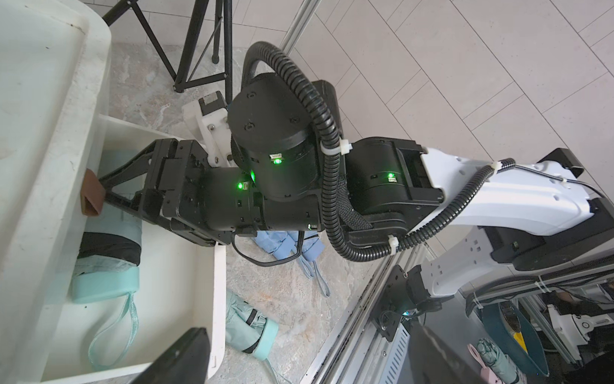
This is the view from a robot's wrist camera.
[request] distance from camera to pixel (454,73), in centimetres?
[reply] 65 cm
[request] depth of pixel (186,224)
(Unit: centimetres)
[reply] 19 cm
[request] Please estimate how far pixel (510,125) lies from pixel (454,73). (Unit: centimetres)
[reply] 18 cm
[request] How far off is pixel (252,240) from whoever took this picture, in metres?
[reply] 0.48 m
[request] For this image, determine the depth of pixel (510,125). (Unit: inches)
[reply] 24 in
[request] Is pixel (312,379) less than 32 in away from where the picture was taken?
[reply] Yes
